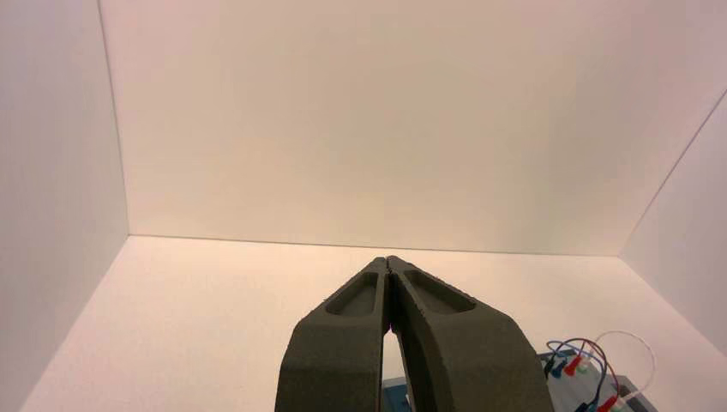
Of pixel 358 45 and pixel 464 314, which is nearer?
pixel 464 314

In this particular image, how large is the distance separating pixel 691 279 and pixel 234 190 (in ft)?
3.04

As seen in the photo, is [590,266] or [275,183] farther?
[590,266]

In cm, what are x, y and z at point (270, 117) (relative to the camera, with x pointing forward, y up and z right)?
(60.6, 14.8, -15.0)

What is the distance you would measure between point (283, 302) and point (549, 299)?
0.51 meters

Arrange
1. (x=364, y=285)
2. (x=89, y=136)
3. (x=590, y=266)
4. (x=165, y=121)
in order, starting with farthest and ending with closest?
(x=590, y=266) → (x=165, y=121) → (x=89, y=136) → (x=364, y=285)

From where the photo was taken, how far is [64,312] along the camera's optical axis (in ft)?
1.59

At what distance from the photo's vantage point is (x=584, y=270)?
32.76 inches

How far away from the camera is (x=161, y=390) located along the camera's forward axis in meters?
0.46

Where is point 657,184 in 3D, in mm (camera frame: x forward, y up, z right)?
(812, 52, 653)

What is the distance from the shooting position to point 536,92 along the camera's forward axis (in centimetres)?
65.0

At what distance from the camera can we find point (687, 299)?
75.9 cm

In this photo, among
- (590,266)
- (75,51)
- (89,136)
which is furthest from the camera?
(590,266)

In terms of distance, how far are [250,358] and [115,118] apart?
0.42 metres

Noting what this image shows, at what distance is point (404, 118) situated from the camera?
640mm

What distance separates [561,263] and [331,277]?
21.01 inches

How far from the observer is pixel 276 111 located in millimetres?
603

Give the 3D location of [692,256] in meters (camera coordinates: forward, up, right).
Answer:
(0.755, -0.100, 0.678)

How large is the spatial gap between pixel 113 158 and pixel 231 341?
0.35 meters

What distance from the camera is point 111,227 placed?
60.0 centimetres

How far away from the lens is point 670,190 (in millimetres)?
807

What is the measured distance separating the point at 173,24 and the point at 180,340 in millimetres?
445

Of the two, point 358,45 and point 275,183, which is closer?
point 358,45
